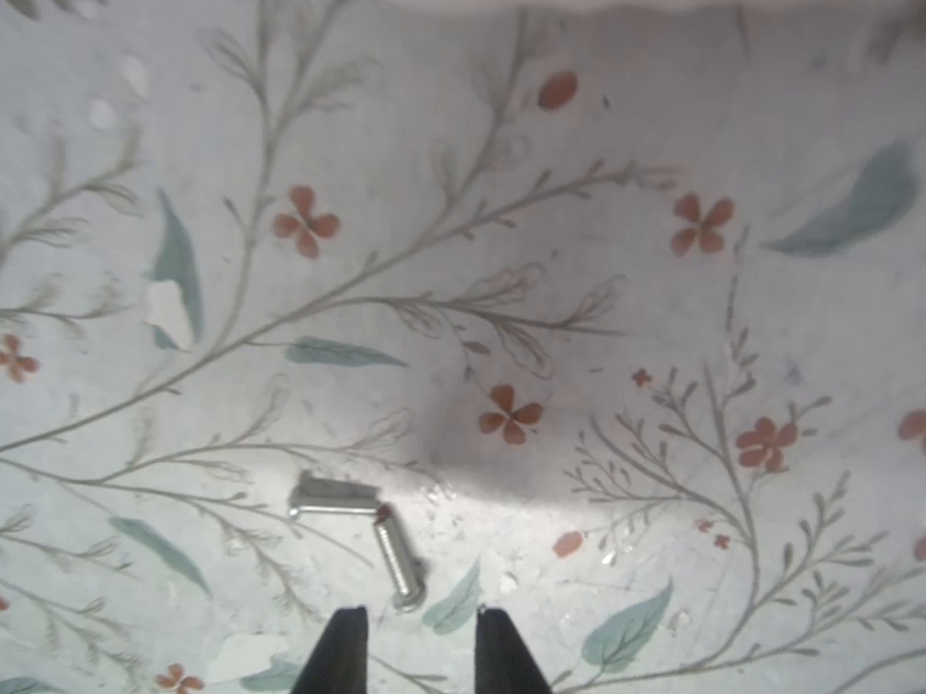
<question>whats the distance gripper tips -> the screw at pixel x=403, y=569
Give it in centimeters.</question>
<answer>around 3.5 cm</answer>
